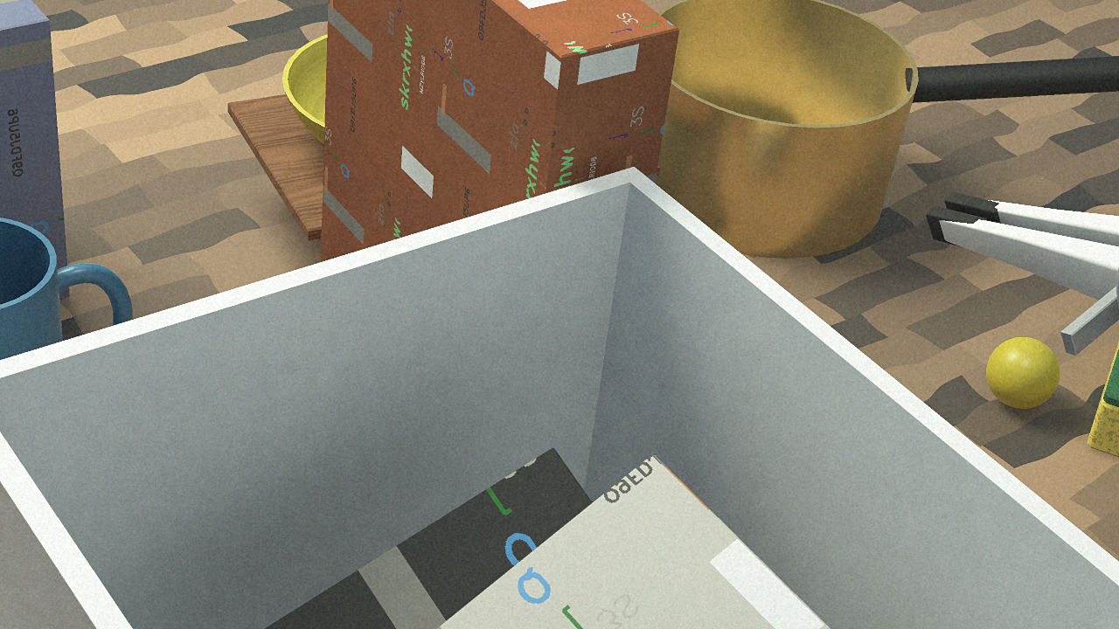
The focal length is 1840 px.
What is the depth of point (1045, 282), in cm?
113.3
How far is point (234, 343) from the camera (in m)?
0.686
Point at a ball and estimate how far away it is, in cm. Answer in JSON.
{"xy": [1023, 372], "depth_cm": 100.5}
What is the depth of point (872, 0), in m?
1.417
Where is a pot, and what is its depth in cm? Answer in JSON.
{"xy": [810, 83], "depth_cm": 122.6}
